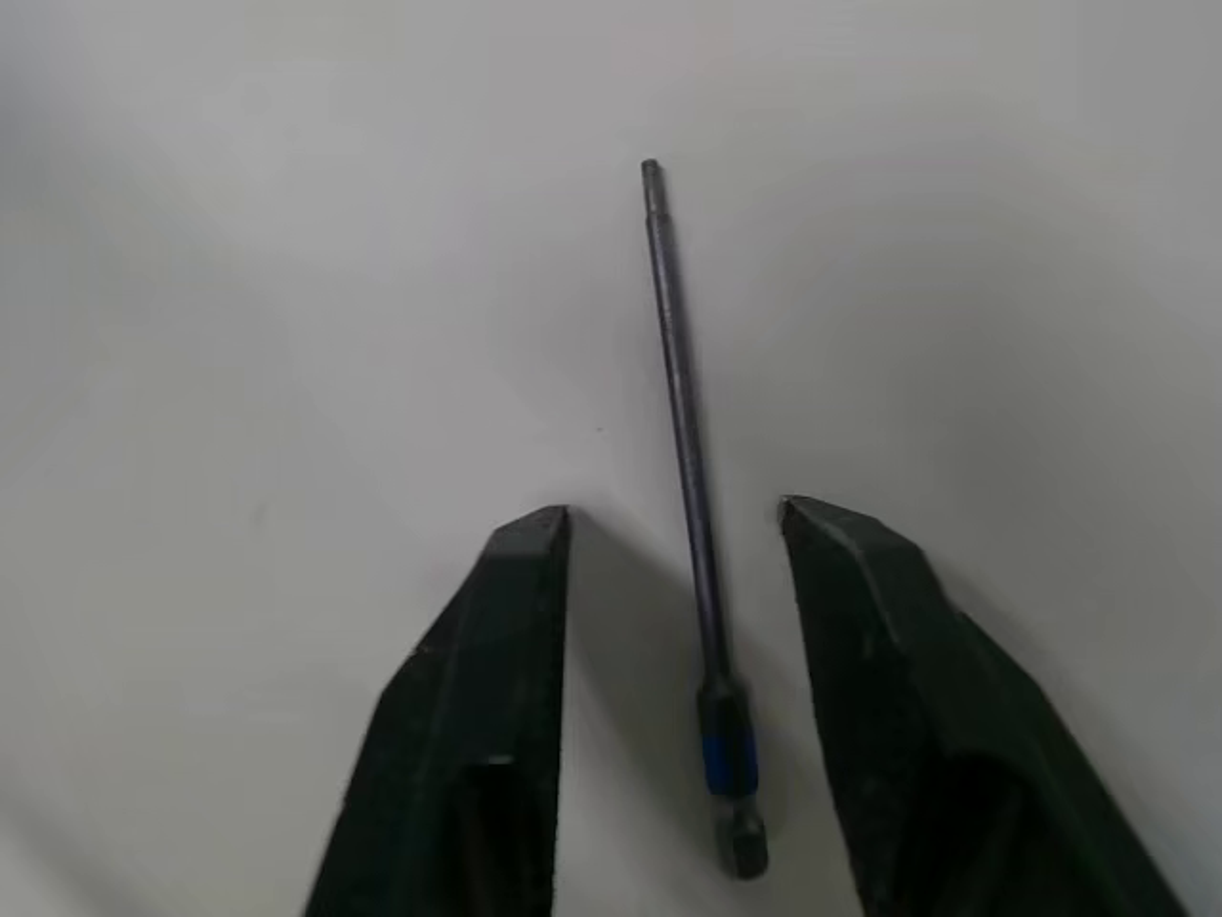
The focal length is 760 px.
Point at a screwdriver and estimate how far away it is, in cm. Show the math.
Pixel: (728, 736)
Edge pixels: (657, 162), (744, 877)
Span in the image = √((744 − 657)² + (877 − 162)²) = 720 px
Actual span ≈ 10.4 cm
Depth = focal length × actual span ÷ span in the image = 760 × 10.4 ÷ 720 = 11.0 cm
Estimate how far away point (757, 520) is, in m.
0.111
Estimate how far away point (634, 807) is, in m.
0.109
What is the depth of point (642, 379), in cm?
11.2
